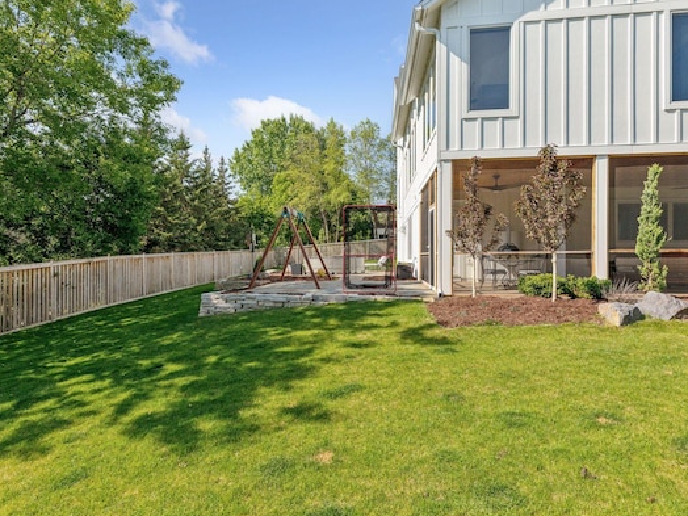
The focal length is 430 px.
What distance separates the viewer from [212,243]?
2611cm

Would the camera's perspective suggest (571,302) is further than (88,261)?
No

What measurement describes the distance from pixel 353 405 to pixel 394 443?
31.2 inches

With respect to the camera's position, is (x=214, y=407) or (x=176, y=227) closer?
(x=214, y=407)

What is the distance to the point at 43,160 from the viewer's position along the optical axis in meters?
10.6

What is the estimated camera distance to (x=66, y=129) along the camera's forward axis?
1086 cm

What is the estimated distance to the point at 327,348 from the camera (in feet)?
19.6

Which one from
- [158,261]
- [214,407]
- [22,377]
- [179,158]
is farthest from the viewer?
[179,158]

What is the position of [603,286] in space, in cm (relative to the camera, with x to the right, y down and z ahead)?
(482, 53, 820)

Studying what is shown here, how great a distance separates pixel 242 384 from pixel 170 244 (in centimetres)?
2019

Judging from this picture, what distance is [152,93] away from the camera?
14221 millimetres

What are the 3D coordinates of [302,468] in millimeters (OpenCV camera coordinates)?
(-305, 1521, 3111)

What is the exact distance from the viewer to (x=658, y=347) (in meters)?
5.33

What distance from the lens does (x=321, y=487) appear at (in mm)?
2882

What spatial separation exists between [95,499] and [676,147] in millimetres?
10586

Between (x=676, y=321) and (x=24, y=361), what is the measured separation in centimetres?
999

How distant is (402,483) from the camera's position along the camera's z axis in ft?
9.51

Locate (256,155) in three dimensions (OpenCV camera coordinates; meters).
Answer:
(-9.61, -11.22, 45.95)

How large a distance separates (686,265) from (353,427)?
883 centimetres

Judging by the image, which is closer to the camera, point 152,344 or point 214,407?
point 214,407

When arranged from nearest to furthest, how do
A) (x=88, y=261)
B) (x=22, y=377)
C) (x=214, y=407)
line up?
(x=214, y=407), (x=22, y=377), (x=88, y=261)

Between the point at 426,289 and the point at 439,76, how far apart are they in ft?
15.1

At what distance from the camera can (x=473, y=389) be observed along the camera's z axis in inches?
171
